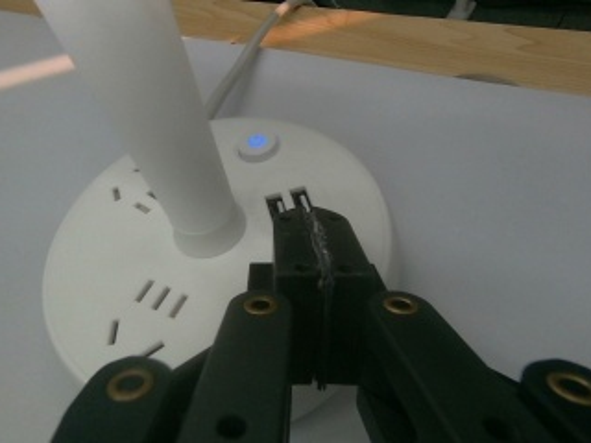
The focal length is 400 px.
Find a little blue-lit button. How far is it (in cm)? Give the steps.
Pixel: (257, 146)
Opposite edges: (239, 146), (277, 146)
Span in the image = 277 − 239 = 38 px
Physical span ≈ 1.5 cm
Depth = focal length × physical span / span in the image = 400 × 1.5 / 38 = 15.8 cm
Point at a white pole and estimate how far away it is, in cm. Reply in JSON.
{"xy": [119, 35], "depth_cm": 7.2}
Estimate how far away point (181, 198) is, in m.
0.108
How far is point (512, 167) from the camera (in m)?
0.169
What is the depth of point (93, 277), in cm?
12.7
